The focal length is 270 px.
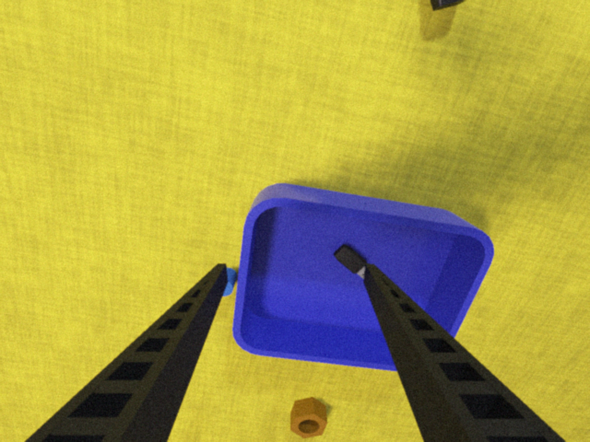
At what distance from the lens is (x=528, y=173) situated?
22.9 centimetres

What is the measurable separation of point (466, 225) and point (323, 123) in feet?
0.437

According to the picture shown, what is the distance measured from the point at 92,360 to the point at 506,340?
0.454 meters

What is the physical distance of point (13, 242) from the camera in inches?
9.68

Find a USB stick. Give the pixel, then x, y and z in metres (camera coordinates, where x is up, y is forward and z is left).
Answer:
(350, 260), at (-0.035, 0.245, -0.050)

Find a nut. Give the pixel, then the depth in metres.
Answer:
[308, 412], 0.308 metres

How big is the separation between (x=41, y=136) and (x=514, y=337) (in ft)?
1.593

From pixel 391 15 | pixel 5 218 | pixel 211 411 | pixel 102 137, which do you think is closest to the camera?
pixel 391 15

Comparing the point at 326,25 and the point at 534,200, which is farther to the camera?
the point at 534,200

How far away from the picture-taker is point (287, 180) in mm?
229

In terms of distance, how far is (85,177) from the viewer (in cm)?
22.5

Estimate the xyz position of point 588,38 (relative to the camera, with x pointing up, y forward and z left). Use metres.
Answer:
(0.131, 0.194, -0.210)

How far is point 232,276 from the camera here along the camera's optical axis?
25.0 centimetres

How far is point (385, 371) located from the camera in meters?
0.310

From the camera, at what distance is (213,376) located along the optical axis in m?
0.309

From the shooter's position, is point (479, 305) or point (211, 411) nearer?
point (479, 305)

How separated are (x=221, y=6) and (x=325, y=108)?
0.097 m

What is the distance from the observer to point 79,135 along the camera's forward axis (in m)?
0.213

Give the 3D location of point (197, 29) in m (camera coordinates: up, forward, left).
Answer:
(0.133, 0.189, 0.068)

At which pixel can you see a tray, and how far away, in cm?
(333, 298), 26.9 cm
